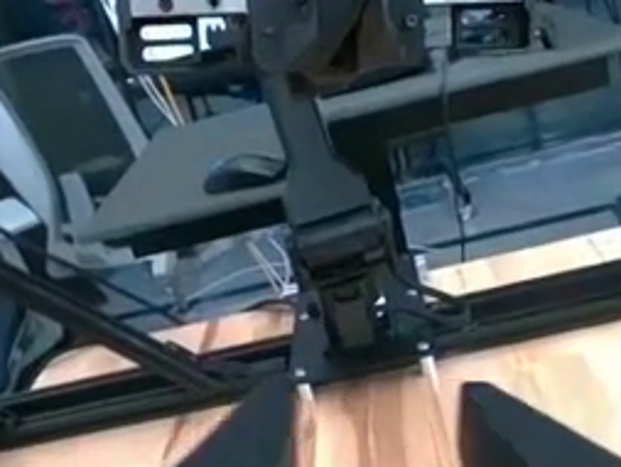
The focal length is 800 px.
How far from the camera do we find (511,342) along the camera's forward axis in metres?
0.67

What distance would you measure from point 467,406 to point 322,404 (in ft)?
1.89

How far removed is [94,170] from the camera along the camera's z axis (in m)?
2.28

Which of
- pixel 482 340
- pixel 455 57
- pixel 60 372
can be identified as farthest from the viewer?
pixel 60 372

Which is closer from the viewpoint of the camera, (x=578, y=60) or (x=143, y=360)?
(x=143, y=360)

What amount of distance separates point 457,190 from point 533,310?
105.82 inches

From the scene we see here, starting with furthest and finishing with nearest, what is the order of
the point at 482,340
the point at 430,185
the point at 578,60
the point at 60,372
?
the point at 430,185 > the point at 578,60 > the point at 60,372 > the point at 482,340

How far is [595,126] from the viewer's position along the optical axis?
3.67m

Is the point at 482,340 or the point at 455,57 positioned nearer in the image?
the point at 455,57

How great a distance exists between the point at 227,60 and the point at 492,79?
701 millimetres

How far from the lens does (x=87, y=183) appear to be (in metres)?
2.31

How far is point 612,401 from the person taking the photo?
0.56 metres

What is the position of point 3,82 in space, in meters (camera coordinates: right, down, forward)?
(-0.829, -0.406, 2.181)

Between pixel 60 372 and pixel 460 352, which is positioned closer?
pixel 460 352

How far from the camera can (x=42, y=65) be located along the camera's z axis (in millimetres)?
2087

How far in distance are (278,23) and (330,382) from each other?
0.40 meters

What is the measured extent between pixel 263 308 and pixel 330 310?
20.4cm

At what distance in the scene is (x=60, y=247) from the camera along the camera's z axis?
2.38 metres

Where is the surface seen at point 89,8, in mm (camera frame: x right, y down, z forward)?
(-975, -989, 3575)

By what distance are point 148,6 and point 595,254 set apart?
56.1 cm

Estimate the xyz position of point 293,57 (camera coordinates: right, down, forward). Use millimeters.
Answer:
(-7, -71, 328)

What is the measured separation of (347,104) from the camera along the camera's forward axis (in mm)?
1049

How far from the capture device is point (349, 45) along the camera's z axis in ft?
1.08
